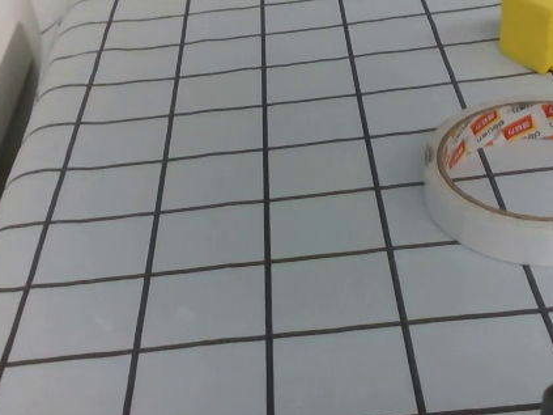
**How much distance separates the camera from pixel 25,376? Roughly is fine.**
Roughly 12 inches.

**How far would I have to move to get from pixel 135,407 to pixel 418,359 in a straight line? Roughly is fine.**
I'd say 4 inches.

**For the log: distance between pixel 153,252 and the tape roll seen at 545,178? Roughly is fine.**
I get 7 inches.

